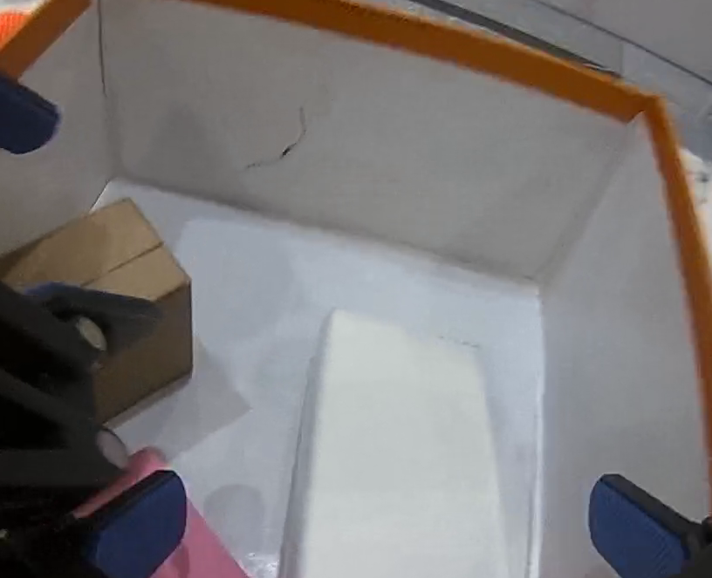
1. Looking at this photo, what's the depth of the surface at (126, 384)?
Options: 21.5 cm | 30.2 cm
21.5 cm
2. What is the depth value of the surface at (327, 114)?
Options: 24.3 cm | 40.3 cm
24.3 cm
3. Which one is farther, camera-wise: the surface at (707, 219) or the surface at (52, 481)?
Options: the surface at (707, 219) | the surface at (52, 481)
the surface at (707, 219)
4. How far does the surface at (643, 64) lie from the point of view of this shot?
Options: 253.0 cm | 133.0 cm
133.0 cm
